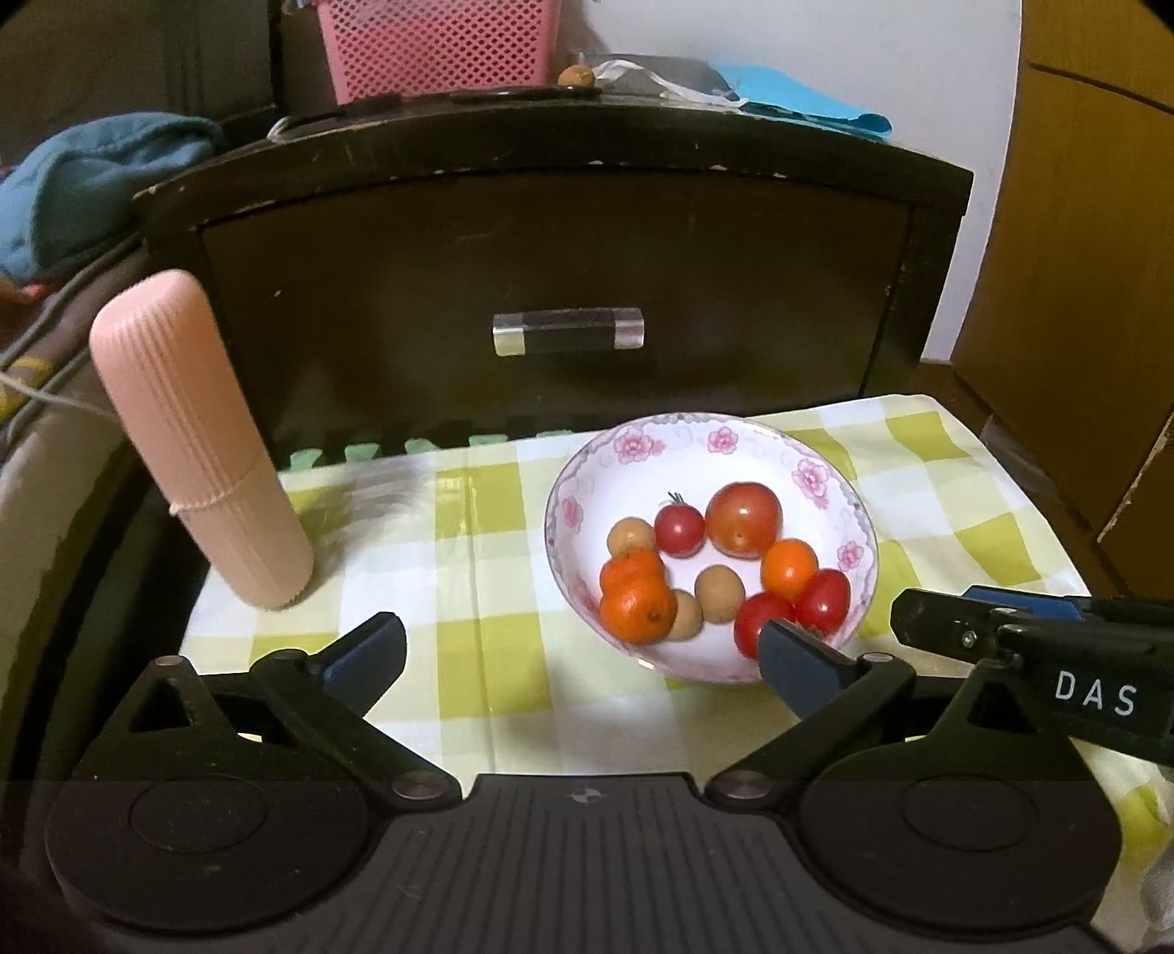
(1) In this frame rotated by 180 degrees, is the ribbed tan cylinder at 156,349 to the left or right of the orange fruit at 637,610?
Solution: right
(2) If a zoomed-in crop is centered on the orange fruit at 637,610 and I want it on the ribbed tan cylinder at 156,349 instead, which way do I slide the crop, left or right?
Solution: left
